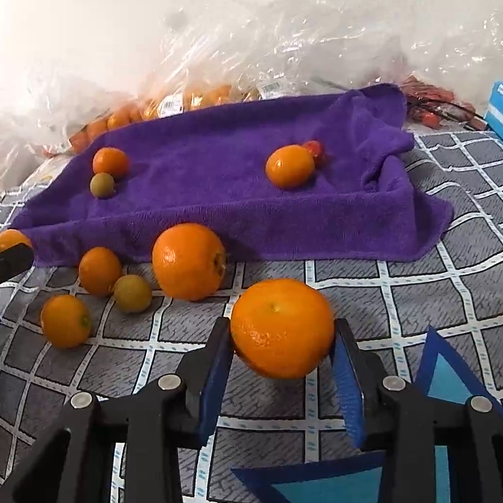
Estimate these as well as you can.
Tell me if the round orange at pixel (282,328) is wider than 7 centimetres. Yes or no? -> no
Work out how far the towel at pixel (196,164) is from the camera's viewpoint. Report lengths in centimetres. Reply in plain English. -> The camera sees the towel at pixel (196,164) at a depth of 28.0 centimetres.
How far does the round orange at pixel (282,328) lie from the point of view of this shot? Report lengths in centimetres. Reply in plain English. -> The z-distance from the camera to the round orange at pixel (282,328) is 9.9 centimetres.
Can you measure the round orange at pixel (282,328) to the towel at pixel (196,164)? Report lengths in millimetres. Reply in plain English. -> Going straight from the round orange at pixel (282,328) to the towel at pixel (196,164) covers 229 millimetres.
